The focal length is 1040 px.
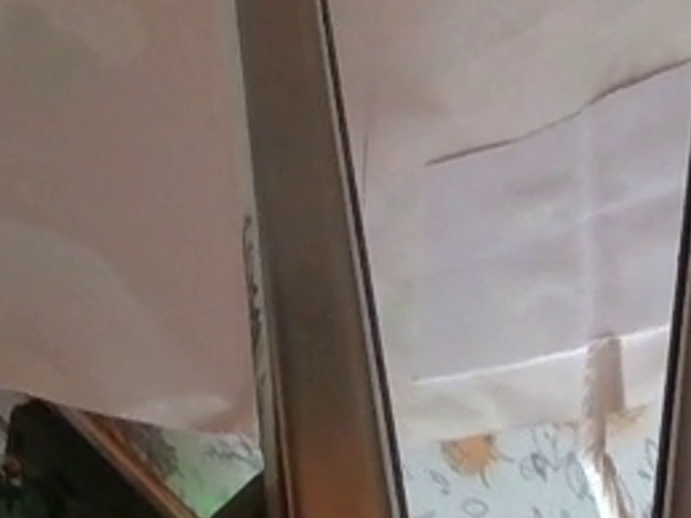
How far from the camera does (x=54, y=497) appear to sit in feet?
1.571

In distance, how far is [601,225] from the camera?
266mm

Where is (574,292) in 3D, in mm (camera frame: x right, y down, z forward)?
(62, 9, 275)

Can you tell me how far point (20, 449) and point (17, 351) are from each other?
13.53 inches

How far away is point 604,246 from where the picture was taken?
0.874 feet

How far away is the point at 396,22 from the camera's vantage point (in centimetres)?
29.2

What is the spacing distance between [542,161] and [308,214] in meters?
0.195

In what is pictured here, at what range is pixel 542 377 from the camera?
0.291 m

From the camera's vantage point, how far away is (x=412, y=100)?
0.297 m

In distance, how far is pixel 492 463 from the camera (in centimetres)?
32.6

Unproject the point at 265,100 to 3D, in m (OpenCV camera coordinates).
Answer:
(-0.007, -0.014, 0.095)

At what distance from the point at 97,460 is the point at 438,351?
210mm

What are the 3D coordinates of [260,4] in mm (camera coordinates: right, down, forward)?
(-8, -24, 99)

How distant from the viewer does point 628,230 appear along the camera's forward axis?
0.857ft

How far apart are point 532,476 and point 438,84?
121 millimetres

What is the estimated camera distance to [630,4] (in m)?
0.249
